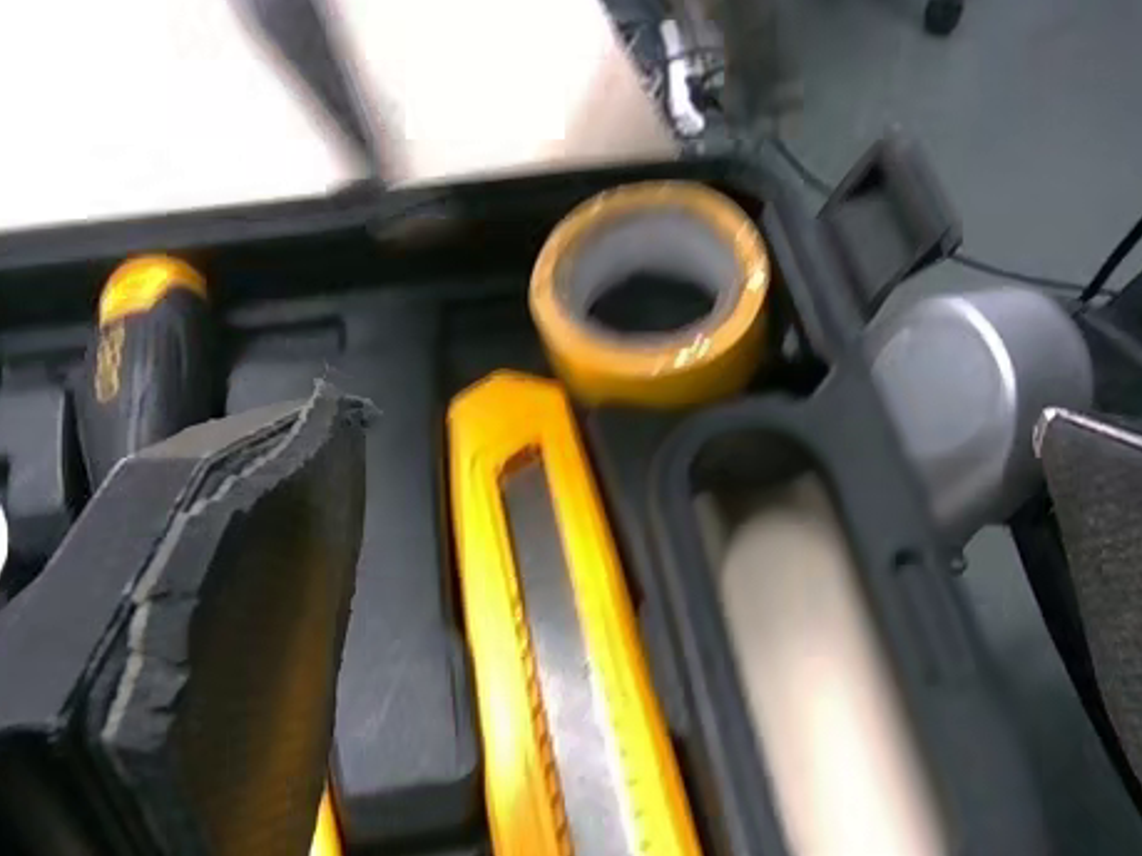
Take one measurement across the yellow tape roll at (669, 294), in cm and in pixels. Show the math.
Actual size: about 4.9 cm
Edges: (531, 294), (765, 294)
Size in pixels = 765 - 531 = 234 px
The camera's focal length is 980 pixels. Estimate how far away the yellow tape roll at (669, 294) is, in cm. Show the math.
Depth = focal length * actual size / size in pixels = 980 * 4.9 / 234 = 20.5 cm
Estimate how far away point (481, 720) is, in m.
0.16
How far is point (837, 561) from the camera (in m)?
0.18
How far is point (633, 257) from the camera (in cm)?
22.3
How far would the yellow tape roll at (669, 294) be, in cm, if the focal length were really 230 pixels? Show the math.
Depth = focal length * actual size / size in pixels = 230 * 4.9 / 234 = 4.8 cm
